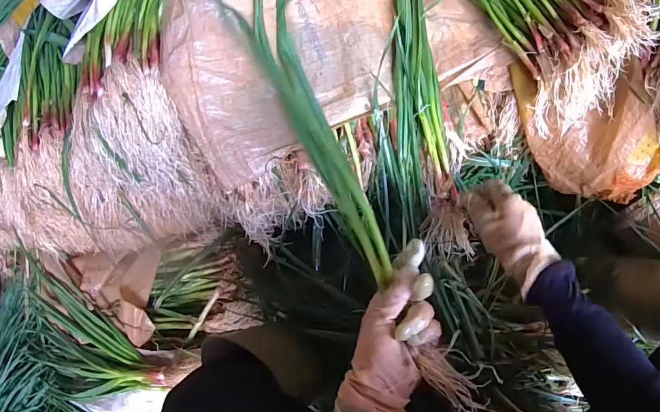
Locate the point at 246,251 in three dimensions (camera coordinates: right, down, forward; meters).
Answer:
(-0.149, 0.076, 0.722)

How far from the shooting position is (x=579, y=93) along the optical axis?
17.43 inches

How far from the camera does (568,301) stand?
13.63 inches

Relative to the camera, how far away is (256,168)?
0.503m

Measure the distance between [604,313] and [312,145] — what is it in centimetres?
35.4

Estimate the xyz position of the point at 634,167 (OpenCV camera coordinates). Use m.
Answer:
(0.405, -0.059, 0.454)

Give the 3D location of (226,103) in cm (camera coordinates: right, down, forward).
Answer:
(-13.4, -12.6, 50.6)

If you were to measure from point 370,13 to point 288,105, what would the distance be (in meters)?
0.186

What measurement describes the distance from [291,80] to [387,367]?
0.355 metres

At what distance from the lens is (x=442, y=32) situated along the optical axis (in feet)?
1.803

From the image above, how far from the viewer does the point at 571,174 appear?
20.73 inches

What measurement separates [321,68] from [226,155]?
166 mm

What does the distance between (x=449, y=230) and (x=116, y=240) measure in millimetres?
581

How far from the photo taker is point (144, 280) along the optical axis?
73.5cm

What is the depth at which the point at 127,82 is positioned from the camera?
1.533 feet

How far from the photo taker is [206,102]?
490 mm

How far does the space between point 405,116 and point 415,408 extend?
1.377 ft

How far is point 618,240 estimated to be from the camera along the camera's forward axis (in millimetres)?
588
